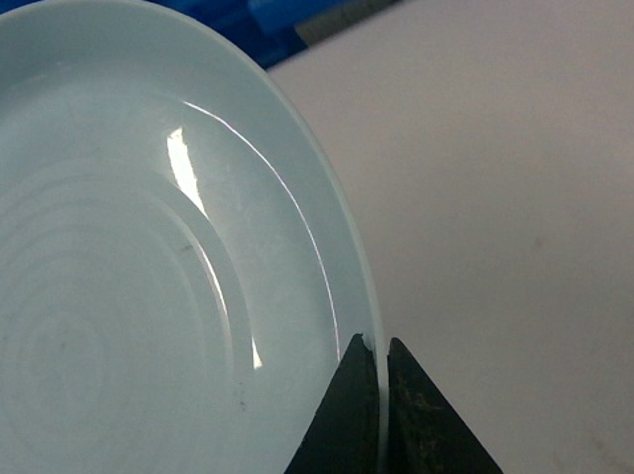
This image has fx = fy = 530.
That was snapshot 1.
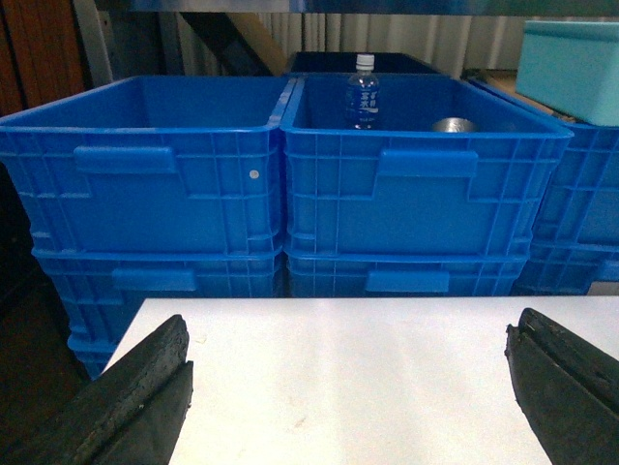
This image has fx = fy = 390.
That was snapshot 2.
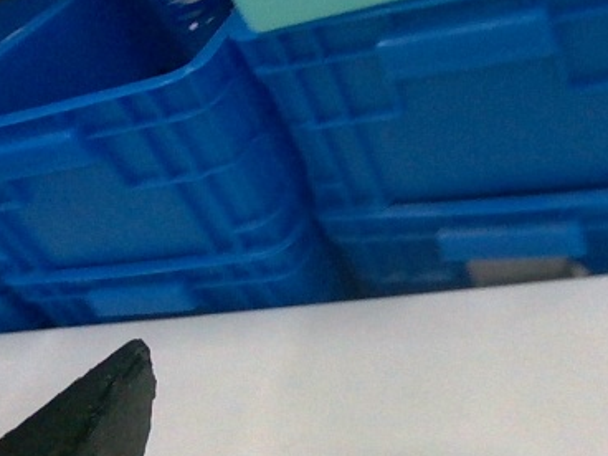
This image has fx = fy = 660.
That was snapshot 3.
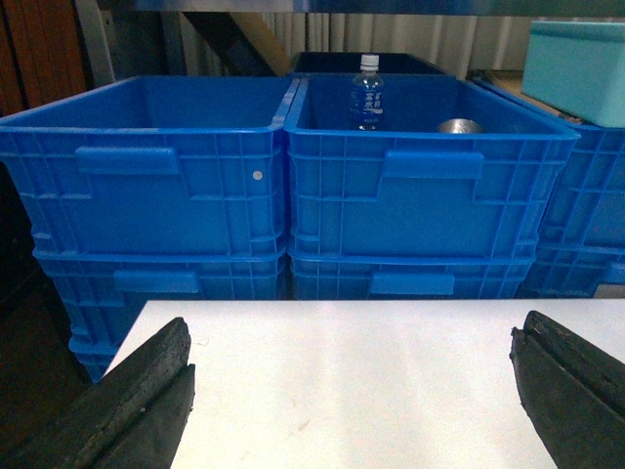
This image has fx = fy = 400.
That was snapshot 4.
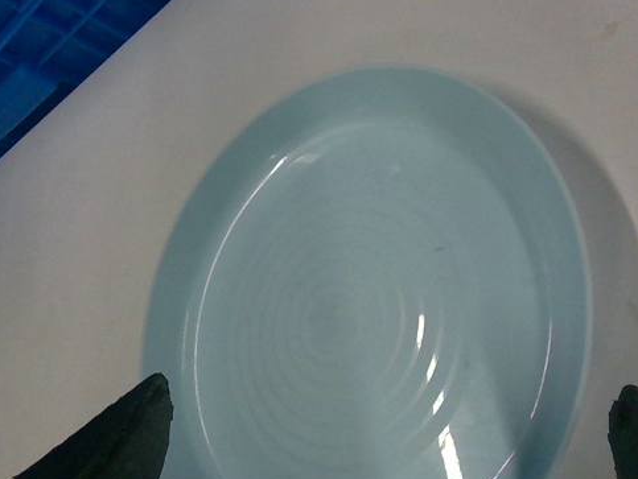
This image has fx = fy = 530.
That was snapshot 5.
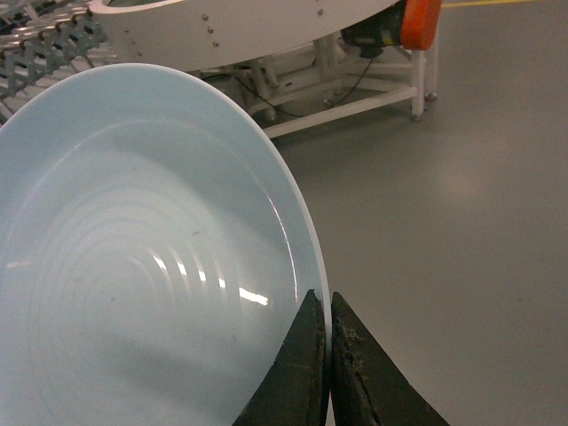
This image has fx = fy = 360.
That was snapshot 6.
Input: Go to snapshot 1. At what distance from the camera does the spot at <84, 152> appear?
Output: 14.0 cm
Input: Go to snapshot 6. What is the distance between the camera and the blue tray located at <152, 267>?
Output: 13.2 cm
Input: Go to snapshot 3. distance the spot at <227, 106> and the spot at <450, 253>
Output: 19.4 cm
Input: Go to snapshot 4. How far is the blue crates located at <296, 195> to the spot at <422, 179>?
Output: 14.0 cm
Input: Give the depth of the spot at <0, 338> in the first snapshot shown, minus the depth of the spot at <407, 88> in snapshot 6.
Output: -151.1 cm
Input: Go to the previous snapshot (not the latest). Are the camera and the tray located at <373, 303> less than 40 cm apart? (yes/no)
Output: Yes
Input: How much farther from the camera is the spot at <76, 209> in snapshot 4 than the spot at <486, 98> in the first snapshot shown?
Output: 17.2 cm
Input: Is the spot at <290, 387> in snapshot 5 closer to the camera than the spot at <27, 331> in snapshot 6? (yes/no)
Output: No
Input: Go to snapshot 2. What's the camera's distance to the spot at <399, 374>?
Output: 39.5 cm
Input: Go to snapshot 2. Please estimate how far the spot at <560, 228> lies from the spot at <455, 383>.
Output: 26.8 cm
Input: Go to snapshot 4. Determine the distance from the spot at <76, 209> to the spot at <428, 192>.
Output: 39.8 cm
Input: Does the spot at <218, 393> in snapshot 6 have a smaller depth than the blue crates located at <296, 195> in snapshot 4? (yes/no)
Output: Yes
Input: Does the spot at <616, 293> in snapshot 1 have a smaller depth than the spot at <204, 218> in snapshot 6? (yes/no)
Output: No
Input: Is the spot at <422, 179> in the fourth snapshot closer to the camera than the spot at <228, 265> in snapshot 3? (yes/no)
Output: Yes
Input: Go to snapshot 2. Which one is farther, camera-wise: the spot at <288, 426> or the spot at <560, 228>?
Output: The spot at <560, 228>
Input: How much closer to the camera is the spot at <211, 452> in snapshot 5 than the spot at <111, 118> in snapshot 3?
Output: 24.9 cm
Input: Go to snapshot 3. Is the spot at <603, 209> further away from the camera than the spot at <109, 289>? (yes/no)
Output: No
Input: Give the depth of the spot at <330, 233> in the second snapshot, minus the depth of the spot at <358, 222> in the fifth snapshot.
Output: 27.2 cm
